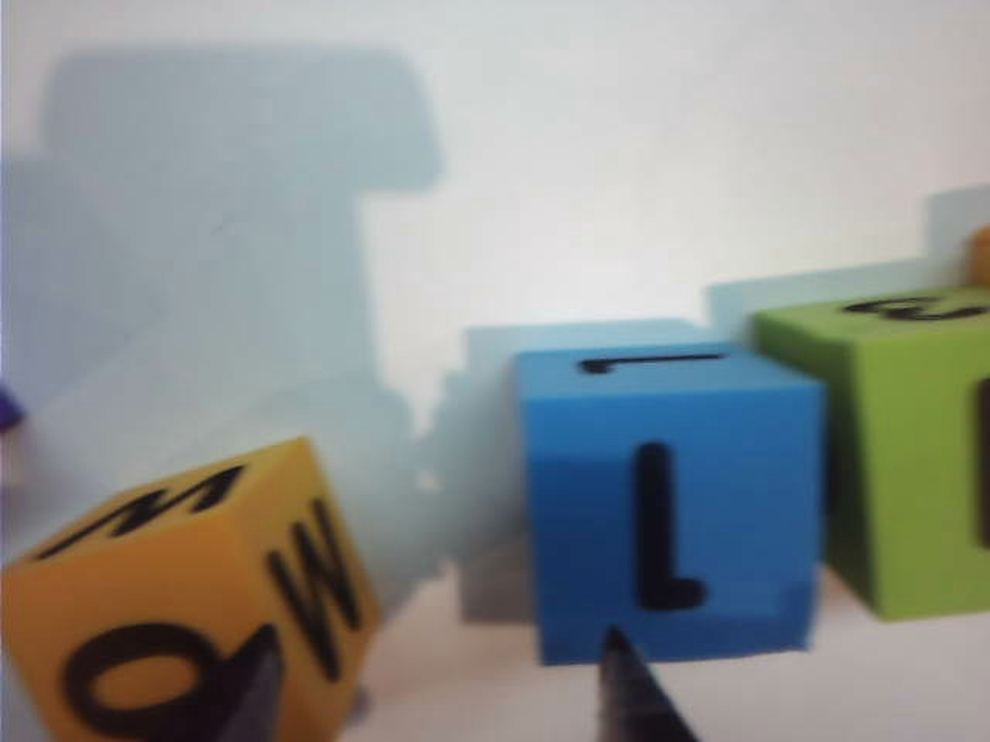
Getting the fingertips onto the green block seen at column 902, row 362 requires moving 0.073 m to the right, 0.025 m up and 0.038 m forward.
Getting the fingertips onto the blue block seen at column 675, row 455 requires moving 0.037 m to the right, 0.009 m up and 0.033 m forward.
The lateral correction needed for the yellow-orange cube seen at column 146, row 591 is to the left.
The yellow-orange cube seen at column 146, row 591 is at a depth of 0.125 m.
